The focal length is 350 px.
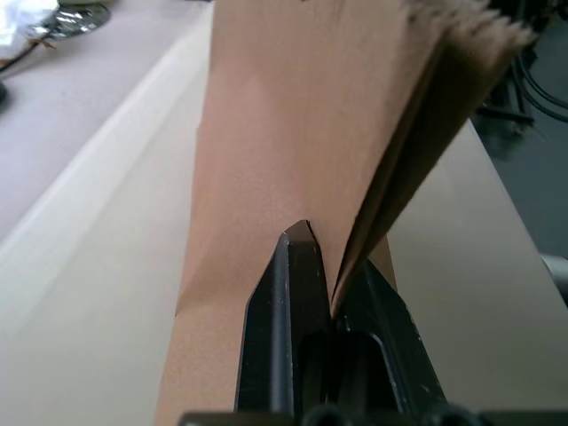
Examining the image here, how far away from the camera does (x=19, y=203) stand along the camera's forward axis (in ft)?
0.815

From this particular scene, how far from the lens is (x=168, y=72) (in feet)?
1.279

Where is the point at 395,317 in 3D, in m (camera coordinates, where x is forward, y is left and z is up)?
(0.064, -0.020, -0.018)

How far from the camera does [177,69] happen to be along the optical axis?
39.6 centimetres

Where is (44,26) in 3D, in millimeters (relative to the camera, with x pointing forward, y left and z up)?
(456, 314, 252)

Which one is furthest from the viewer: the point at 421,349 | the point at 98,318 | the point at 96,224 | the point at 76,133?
the point at 76,133

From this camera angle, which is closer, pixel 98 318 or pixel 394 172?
pixel 394 172

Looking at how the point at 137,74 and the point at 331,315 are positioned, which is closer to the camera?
the point at 331,315

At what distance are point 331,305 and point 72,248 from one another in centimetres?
21.5

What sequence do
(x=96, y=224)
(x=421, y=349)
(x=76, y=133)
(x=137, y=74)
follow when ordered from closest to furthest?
(x=421, y=349)
(x=96, y=224)
(x=76, y=133)
(x=137, y=74)

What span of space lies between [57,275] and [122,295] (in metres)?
0.046

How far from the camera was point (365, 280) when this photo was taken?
70 mm

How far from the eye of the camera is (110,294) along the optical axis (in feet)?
0.668

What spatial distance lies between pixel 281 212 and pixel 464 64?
0.070m

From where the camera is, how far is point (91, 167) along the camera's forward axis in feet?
0.909

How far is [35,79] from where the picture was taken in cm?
36.4

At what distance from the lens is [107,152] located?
291mm

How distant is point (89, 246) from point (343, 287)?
20.9 cm

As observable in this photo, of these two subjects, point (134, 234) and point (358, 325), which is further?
point (134, 234)

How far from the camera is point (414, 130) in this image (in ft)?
0.214

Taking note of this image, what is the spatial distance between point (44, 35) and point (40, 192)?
0.992ft

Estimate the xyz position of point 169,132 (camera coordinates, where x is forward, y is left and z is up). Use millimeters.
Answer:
(313, 102, 76)

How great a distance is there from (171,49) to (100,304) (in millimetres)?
351
